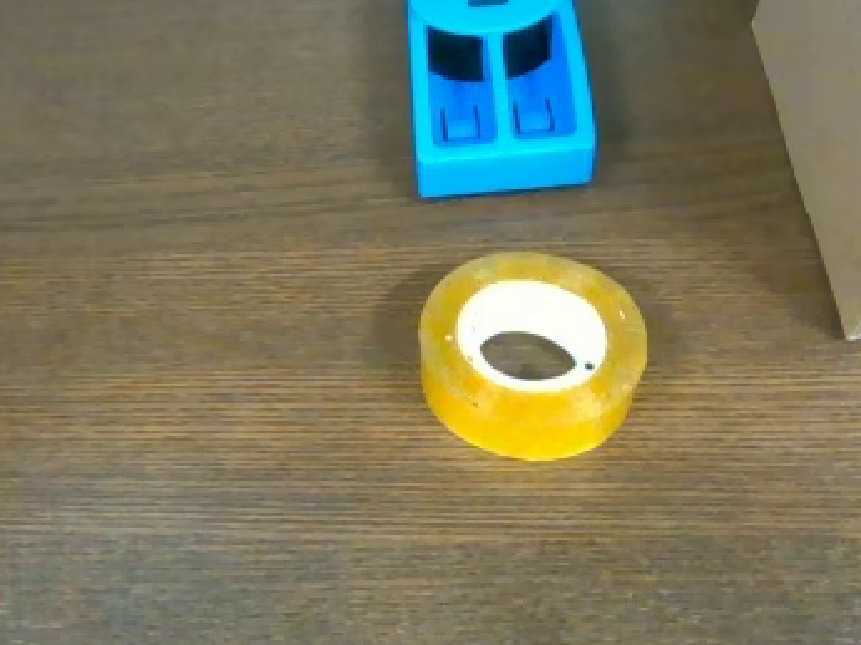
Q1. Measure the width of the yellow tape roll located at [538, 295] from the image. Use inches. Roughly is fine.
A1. 2 in

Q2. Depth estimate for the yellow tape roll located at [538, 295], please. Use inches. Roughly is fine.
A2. 8 in

